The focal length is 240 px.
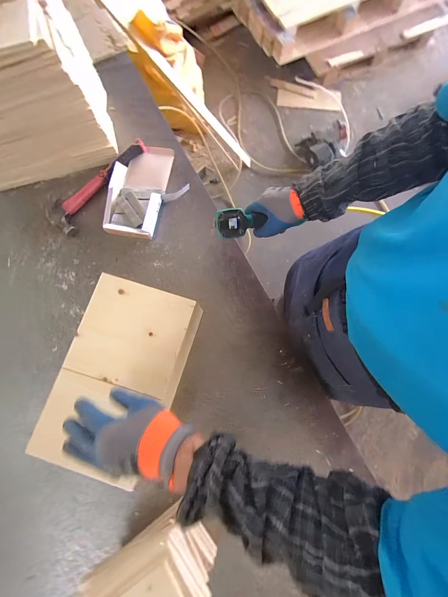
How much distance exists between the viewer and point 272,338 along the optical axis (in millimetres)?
591

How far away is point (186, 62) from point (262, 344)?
1.529 meters

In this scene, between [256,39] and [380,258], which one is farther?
[256,39]

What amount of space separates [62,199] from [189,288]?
0.452 meters

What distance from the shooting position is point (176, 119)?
153.1 cm

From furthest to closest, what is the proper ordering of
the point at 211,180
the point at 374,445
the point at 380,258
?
1. the point at 211,180
2. the point at 374,445
3. the point at 380,258

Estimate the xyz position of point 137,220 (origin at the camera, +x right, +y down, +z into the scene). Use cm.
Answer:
(-22.3, -19.8, 62.7)

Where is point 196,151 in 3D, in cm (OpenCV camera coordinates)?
(-18.2, -97.1, 163.5)

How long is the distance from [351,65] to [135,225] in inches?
81.07

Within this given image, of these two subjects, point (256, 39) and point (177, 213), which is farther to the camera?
point (256, 39)

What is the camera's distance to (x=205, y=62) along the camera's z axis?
1685 millimetres

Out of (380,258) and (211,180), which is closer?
(380,258)

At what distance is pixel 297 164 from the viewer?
5.105ft

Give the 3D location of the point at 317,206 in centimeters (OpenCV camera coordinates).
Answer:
(16.7, -16.3, 43.4)

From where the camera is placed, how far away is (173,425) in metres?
0.324

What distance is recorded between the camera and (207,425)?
0.538 m

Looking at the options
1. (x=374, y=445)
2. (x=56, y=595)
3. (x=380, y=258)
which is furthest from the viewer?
(x=374, y=445)

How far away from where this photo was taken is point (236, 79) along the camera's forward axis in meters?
1.713

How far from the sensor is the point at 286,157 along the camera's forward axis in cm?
155.9

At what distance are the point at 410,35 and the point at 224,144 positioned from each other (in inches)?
65.42

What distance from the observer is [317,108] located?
5.531 ft

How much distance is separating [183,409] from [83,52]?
0.897 metres

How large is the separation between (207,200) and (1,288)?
591 millimetres
